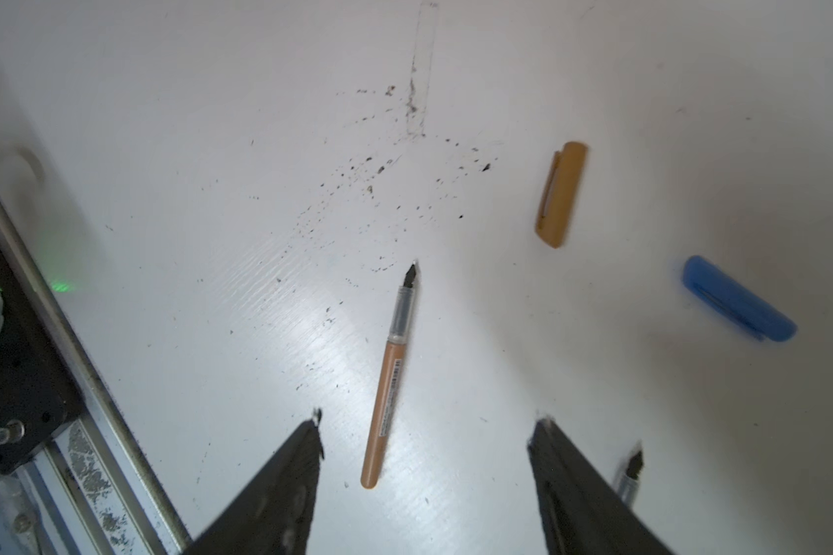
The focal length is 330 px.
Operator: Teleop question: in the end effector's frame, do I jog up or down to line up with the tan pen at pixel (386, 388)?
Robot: Down.
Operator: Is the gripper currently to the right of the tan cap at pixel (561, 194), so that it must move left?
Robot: No.
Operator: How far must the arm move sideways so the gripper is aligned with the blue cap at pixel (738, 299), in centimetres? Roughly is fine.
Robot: 17 cm right.
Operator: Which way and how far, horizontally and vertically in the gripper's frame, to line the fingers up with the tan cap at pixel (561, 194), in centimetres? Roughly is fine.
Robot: 8 cm right, then 3 cm up.
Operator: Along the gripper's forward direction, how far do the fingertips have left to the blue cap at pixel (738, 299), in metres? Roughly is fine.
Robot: About 0.08 m.
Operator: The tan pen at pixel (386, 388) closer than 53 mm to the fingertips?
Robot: No.
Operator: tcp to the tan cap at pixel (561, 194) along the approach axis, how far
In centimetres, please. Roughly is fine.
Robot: About 12 cm.
